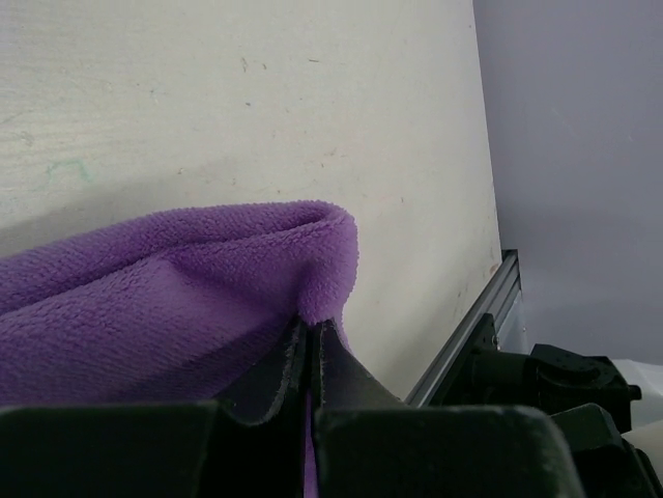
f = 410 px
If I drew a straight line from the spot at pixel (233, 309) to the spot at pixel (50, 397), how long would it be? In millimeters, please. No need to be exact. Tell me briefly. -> approx 58 millimetres
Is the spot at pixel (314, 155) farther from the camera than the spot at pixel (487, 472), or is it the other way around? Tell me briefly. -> The farther one is the spot at pixel (314, 155).
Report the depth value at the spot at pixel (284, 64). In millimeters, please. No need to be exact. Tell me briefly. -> Depth: 234 millimetres.
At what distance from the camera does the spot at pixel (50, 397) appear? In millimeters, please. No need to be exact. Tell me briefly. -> 118 millimetres, roughly.
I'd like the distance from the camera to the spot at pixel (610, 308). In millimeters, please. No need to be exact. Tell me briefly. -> About 631 millimetres.
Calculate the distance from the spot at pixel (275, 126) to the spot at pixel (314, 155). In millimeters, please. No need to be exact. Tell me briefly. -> I get 36 millimetres.
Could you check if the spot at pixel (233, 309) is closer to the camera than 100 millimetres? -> No
